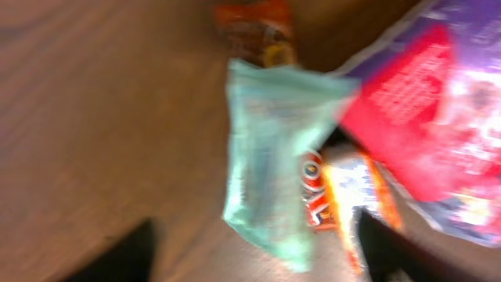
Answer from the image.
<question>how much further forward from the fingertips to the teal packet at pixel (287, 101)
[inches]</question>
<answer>Still 2.4in.</answer>
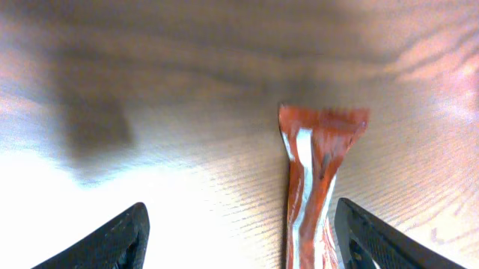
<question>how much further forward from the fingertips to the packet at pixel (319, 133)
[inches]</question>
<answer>Still 3.4in.</answer>
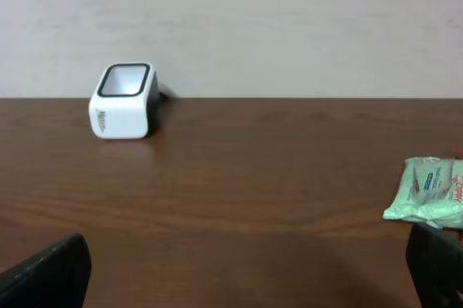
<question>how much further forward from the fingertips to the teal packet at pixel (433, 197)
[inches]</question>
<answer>Still 7.8in.</answer>
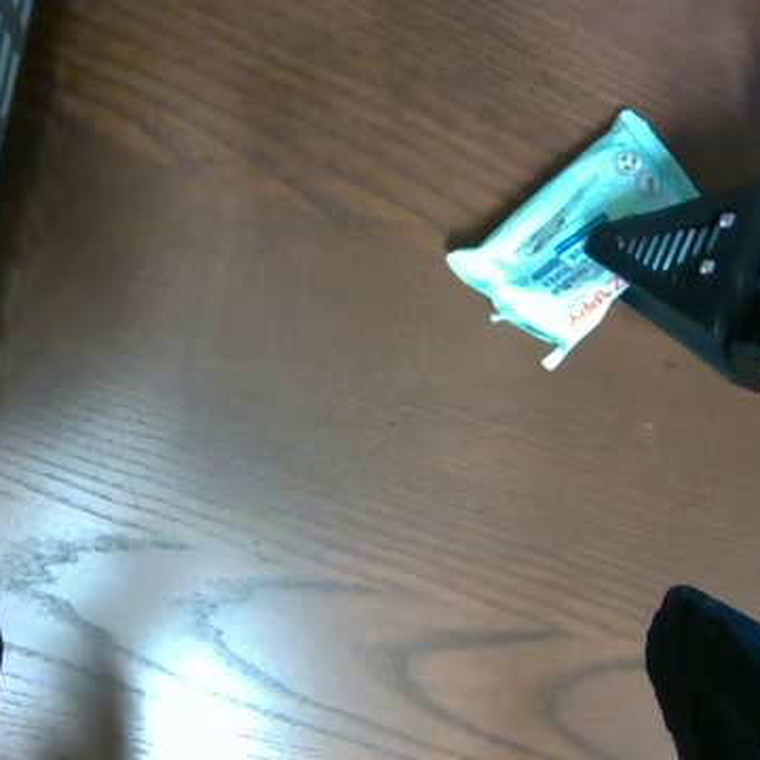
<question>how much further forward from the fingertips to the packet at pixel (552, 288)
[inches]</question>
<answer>Still 10.1in.</answer>
